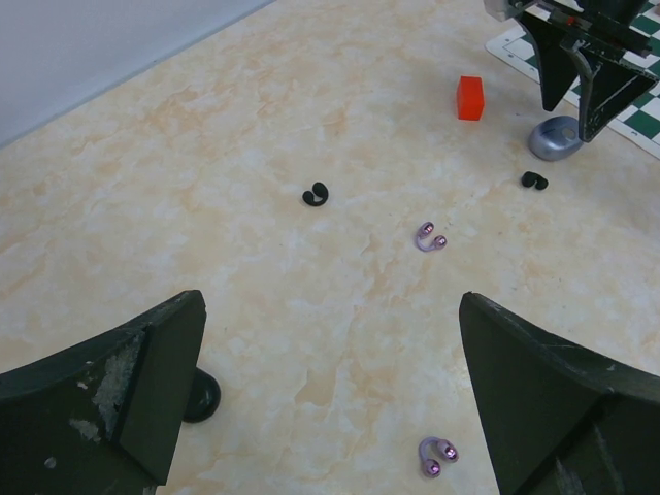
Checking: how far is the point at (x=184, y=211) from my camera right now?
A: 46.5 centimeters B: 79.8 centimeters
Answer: A
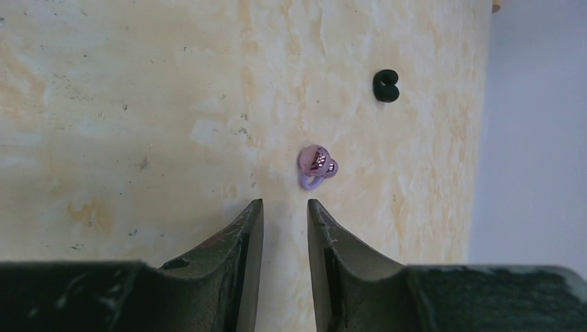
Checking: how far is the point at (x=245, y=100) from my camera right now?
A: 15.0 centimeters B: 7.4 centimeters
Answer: A
